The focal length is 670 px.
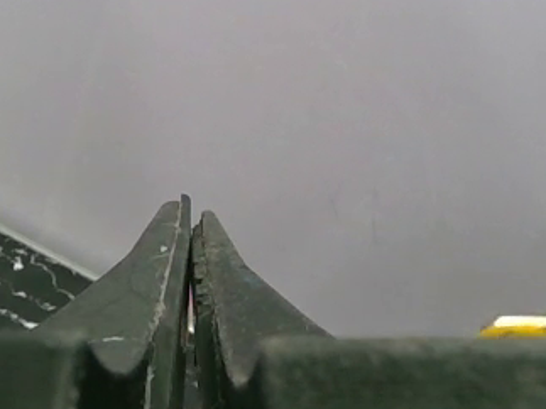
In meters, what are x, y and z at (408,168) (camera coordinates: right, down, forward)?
(0.131, -0.037, 0.666)

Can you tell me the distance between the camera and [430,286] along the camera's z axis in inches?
27.95

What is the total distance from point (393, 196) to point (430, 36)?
163 millimetres

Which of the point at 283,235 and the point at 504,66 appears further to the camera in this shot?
the point at 283,235

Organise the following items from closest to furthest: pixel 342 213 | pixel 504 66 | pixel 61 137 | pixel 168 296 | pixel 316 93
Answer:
1. pixel 168 296
2. pixel 504 66
3. pixel 316 93
4. pixel 342 213
5. pixel 61 137

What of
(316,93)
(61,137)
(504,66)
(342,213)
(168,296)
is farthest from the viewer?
(61,137)

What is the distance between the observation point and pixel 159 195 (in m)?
0.750

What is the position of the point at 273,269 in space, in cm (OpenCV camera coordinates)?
(-0.1, 7.1, 74.6)

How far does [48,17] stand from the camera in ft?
2.278

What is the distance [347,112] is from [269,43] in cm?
10.2

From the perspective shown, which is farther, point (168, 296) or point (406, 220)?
point (406, 220)

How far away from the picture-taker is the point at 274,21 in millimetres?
638

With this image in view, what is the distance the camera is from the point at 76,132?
0.741m

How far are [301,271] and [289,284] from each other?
0.023 m

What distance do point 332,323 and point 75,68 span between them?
1.313ft

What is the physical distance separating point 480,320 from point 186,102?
1.230 feet

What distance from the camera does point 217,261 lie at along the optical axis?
0.356 ft

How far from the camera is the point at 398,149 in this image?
660 mm

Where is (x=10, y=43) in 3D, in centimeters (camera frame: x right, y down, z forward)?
(-29.9, -18.4, 71.8)

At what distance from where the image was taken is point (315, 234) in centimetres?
71.8

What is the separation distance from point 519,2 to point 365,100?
6.23 inches

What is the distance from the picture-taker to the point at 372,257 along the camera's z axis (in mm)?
713

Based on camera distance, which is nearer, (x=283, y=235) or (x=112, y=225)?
(x=283, y=235)
